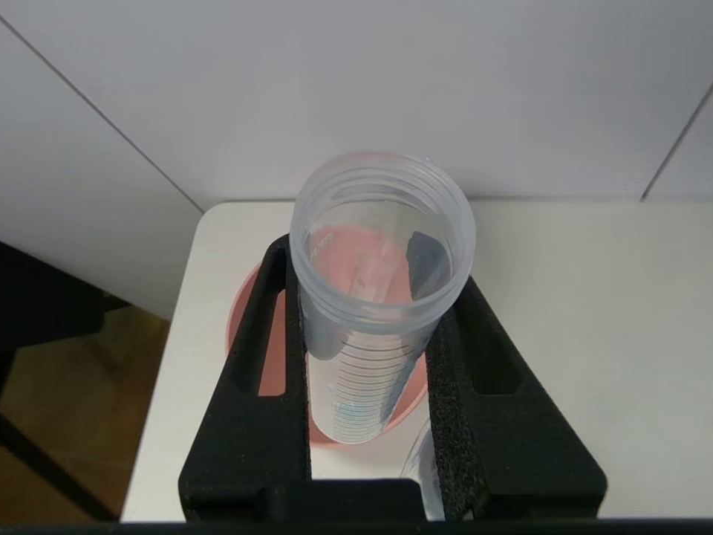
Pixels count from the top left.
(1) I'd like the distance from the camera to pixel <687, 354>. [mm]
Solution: Roughly 345 millimetres from the viewpoint.
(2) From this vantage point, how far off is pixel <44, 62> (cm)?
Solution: 29.4 centimetres, roughly.
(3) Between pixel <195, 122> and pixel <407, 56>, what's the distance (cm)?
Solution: Just about 16.5 centimetres.
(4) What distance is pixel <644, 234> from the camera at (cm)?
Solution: Looks like 37.9 centimetres.
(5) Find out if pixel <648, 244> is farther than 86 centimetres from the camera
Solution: No.
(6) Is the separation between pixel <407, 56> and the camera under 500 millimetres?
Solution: Yes.
